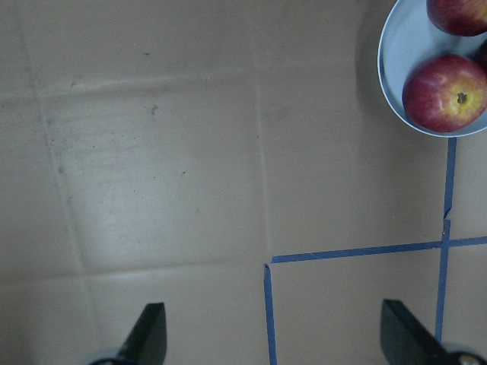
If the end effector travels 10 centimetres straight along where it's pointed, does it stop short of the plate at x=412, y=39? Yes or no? Yes
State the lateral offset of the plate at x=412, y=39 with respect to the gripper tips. 173 millimetres right
